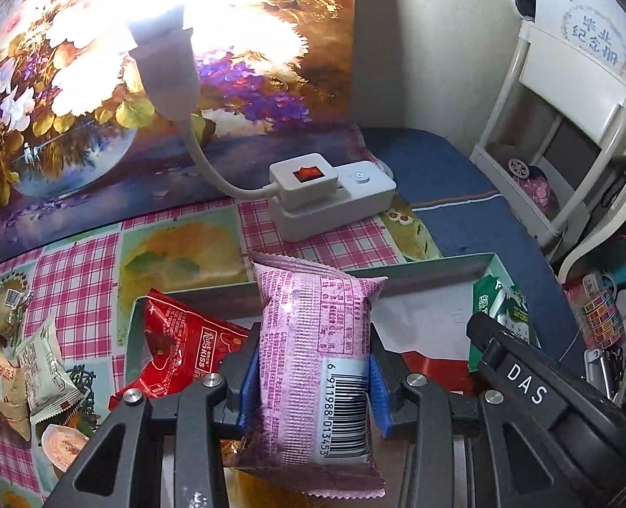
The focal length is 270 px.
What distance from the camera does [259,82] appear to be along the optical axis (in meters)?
0.192

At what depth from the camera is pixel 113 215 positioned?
0.214 meters

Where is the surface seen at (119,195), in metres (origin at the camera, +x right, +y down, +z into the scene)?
(-0.186, -0.058, 0.205)

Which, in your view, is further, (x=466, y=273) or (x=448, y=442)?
(x=466, y=273)

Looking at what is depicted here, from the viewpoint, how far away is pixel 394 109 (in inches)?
14.19

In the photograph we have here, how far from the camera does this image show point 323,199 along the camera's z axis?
8.37 inches

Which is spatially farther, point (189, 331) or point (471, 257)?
point (471, 257)

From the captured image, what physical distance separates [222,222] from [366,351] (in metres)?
0.185

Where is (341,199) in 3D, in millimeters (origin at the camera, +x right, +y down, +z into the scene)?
(24, -46, 222)

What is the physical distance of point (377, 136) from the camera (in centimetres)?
35.8

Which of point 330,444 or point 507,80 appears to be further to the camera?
point 507,80

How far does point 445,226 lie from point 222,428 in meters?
0.273

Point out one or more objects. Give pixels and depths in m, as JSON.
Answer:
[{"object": "pink snack packet", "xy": [317, 368], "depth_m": 0.087}]

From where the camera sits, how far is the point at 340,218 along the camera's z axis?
23.4cm

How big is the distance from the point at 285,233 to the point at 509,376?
0.620ft

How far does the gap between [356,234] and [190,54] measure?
19.7cm

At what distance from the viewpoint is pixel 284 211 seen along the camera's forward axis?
208 mm

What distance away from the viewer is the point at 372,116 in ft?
1.188
